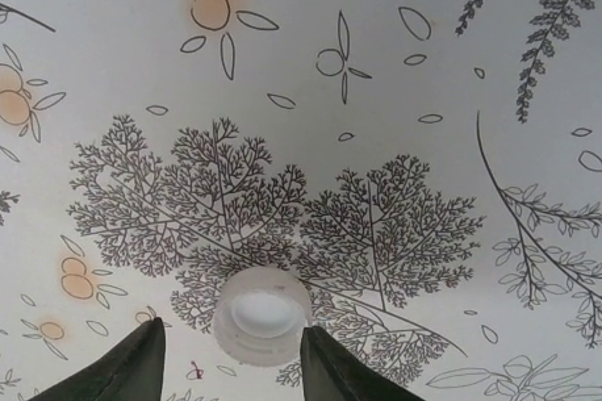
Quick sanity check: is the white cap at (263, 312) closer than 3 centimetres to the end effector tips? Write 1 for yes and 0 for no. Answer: 1
